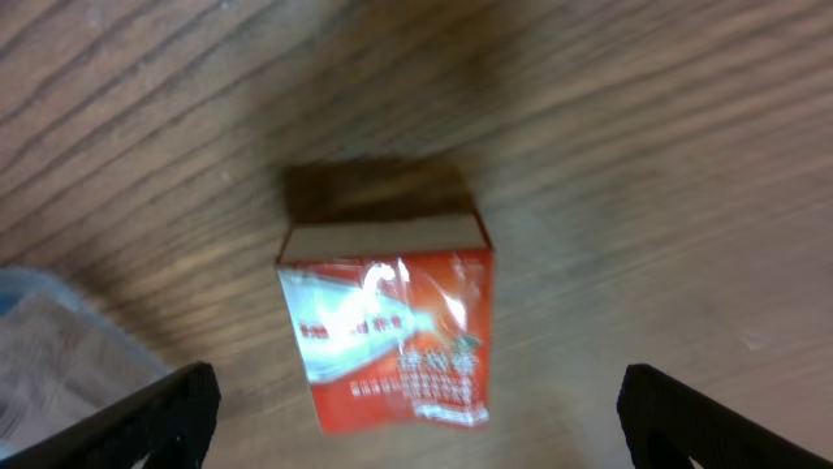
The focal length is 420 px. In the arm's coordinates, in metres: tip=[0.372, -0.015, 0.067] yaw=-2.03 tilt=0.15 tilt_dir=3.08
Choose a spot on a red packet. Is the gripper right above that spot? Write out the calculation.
Red packet: at (385, 282)
Spot straight below the gripper: (404, 263)
Error right in the picture ≈ -0.006 m
Error up in the picture ≈ -0.006 m
Picture right, in the arm's axes = (cos(yaw), sin(yaw)) = (cos(-2.03), sin(-2.03)) = (-0.443, -0.896)
Picture up, in the arm's axes = (-sin(yaw), cos(yaw)) = (0.896, -0.443)
Move = error right · picture right + error up · picture up = -0.006 · (-0.443, -0.896) + (-0.006) · (0.896, -0.443) = (-0.003, 0.008) m
New position = tip + move = (0.372, -0.015) + (-0.003, 0.008) = (0.369, -0.007) m
Length of the move = √((-0.003)² + 0.008²) = 0.009 m
Lined up (within 0.02 m)? 0.009 < 0.02, so yes
